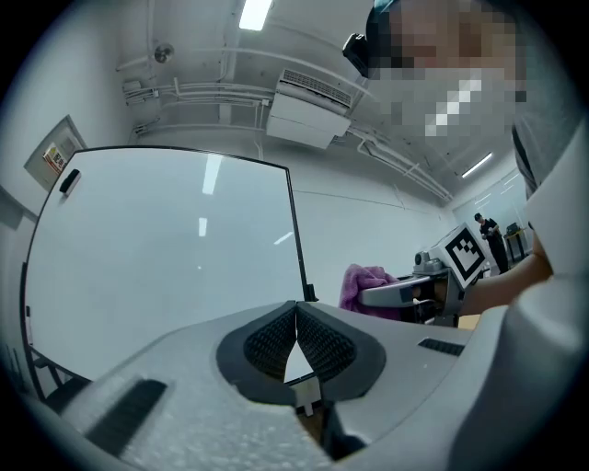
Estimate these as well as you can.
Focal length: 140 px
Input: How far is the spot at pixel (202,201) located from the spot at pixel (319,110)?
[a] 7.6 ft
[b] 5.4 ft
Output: b
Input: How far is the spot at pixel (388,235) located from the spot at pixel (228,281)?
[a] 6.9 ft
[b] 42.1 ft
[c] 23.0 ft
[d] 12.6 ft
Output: a
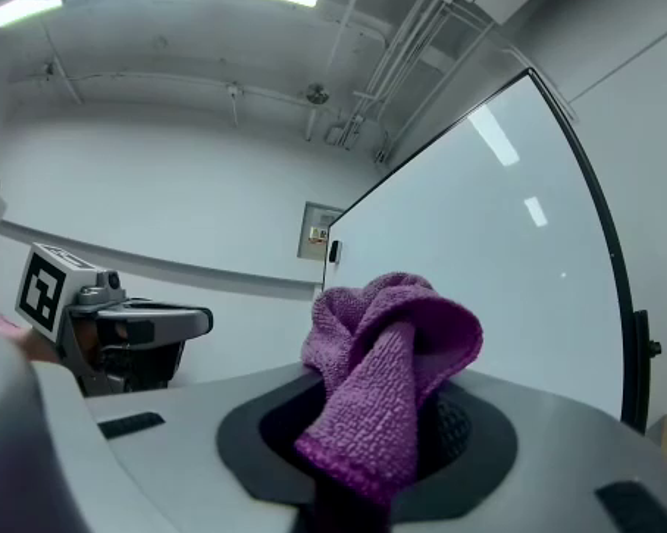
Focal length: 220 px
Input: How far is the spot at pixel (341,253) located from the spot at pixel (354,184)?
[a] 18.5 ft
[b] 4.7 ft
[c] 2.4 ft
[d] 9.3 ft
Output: b
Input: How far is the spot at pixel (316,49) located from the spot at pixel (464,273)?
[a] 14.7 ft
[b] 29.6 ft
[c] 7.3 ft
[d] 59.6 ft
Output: c
